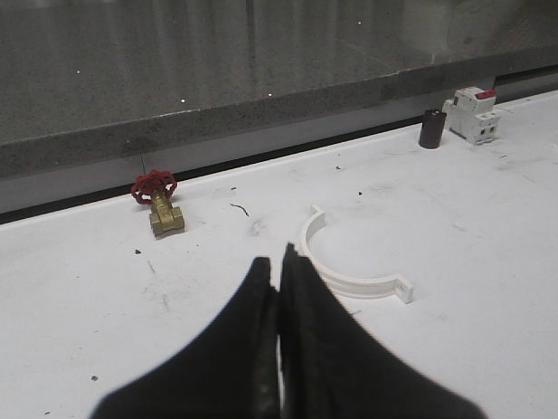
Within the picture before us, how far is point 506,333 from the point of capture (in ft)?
1.27

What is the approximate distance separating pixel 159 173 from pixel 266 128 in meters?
0.17

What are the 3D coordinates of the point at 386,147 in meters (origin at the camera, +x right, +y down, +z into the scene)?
(0.159, -0.091, 0.651)

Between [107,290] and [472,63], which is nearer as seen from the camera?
[107,290]

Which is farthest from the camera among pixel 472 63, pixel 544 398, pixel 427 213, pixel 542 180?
pixel 472 63

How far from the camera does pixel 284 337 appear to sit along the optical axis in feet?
0.35

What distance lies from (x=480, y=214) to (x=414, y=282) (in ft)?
0.49

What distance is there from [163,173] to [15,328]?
20.6 cm

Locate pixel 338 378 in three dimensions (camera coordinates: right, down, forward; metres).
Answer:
(0.009, 0.025, 0.067)

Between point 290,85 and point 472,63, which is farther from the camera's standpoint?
point 472,63

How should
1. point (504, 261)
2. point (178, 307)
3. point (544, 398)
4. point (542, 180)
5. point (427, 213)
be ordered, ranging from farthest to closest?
point (542, 180), point (427, 213), point (504, 261), point (178, 307), point (544, 398)

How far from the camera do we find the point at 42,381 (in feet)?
1.18

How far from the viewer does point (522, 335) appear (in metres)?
0.39

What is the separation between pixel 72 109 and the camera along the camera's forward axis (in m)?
0.53

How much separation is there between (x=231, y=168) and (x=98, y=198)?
0.579ft

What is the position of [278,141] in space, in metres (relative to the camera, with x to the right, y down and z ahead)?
(-0.001, -0.096, 0.621)

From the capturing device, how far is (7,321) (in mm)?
404

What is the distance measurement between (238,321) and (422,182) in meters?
0.53

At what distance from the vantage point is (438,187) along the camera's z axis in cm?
56.6

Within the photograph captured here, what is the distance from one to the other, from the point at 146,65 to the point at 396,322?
0.50 meters

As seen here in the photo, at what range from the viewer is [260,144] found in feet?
2.00

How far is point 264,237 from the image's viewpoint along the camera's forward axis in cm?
49.2

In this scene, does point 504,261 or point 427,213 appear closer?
point 504,261
